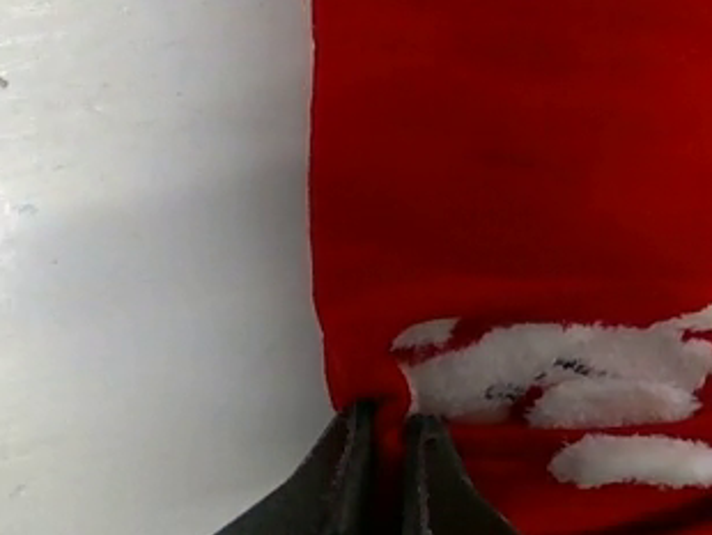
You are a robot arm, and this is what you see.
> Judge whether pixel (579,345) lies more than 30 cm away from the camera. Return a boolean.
false
